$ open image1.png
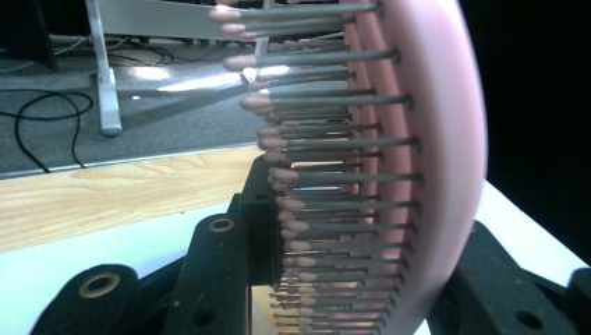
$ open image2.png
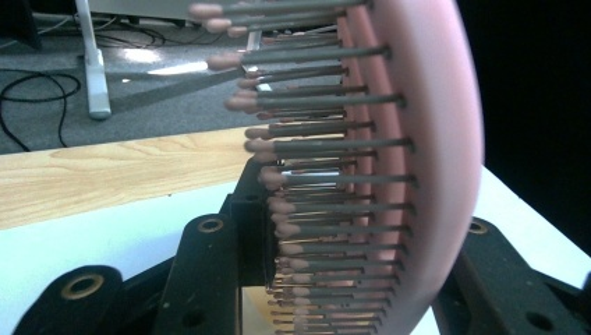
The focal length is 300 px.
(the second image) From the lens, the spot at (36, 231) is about twenty-one centimetres away.
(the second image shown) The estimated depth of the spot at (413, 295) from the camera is seven centimetres.
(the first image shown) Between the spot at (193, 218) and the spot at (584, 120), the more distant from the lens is the spot at (584, 120).
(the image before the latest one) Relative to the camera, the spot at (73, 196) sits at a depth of twenty-eight centimetres.
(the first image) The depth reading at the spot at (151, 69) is one hundred sixty-one centimetres.
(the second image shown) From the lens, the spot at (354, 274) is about seven centimetres away.
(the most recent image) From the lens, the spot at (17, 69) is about one hundred twenty-three centimetres away.
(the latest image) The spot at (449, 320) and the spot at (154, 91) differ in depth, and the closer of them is the spot at (449, 320).
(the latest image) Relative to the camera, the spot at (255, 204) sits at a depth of eight centimetres.
